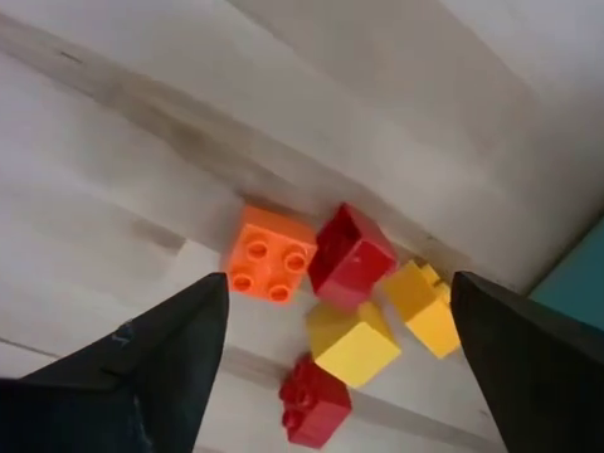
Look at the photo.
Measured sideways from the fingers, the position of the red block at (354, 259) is 0.6 cm right.
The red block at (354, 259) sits 15.9 cm from the camera.
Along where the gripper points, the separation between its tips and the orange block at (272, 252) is 5.3 cm.
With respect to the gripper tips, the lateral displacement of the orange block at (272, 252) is 2.6 cm left.
